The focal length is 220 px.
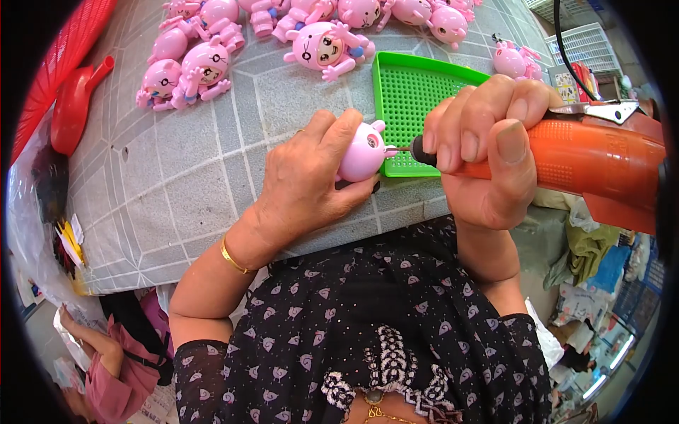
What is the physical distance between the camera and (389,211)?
0.262 metres

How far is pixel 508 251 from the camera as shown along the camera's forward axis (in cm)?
19.5

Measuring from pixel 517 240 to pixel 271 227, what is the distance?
2.051 ft

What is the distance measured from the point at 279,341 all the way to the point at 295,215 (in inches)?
4.31

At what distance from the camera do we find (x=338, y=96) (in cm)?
22.8

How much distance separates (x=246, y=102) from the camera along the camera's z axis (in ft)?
0.707

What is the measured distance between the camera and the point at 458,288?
0.184 m

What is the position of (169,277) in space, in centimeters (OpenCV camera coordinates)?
(-26.3, 9.9, 24.5)

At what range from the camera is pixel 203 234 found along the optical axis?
245 mm

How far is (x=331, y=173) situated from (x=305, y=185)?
2.2cm

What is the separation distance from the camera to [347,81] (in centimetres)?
22.4

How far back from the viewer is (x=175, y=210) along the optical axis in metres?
0.233

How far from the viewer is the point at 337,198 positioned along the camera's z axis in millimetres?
196

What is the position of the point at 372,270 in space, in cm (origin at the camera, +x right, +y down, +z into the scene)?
(3.4, 6.4, 23.5)

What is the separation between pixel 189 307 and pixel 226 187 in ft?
0.515

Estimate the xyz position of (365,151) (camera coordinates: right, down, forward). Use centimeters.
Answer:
(2.1, -5.4, 18.8)
